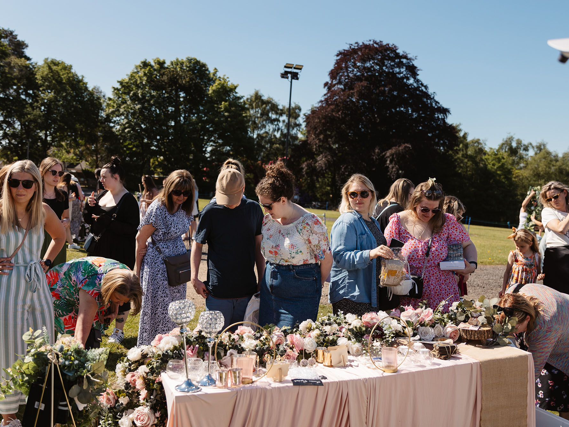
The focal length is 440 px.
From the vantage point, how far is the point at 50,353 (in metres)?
2.08

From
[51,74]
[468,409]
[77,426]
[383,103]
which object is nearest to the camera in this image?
[77,426]

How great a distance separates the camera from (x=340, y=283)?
11.5 feet

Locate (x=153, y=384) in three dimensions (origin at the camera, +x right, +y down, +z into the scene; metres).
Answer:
(-0.65, 0.84, 2.16)

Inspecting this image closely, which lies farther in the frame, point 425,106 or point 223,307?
point 425,106

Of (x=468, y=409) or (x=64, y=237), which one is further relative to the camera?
(x=64, y=237)

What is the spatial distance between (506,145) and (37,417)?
6492cm

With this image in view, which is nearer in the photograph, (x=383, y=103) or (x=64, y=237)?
(x=64, y=237)

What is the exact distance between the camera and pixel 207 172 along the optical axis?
3325 cm

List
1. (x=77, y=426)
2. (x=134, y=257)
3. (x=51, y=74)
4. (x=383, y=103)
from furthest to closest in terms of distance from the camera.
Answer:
(x=51, y=74)
(x=383, y=103)
(x=134, y=257)
(x=77, y=426)

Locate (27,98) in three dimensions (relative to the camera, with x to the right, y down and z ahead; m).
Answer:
(-21.09, -9.42, 35.72)

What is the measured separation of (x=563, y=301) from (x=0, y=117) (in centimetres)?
3877

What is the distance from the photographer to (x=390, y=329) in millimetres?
2765

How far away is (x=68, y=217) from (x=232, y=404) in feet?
14.5

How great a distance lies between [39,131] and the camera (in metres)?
34.9

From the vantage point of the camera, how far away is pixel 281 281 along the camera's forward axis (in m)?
3.08

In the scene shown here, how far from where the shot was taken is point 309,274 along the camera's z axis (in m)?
3.08

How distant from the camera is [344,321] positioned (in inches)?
113

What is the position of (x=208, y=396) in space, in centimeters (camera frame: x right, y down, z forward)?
(-34, 83, 200)

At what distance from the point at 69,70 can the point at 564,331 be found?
4318cm

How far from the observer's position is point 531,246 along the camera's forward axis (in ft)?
19.5

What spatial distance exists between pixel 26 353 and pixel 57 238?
0.89 metres

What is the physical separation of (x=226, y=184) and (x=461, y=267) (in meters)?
2.05
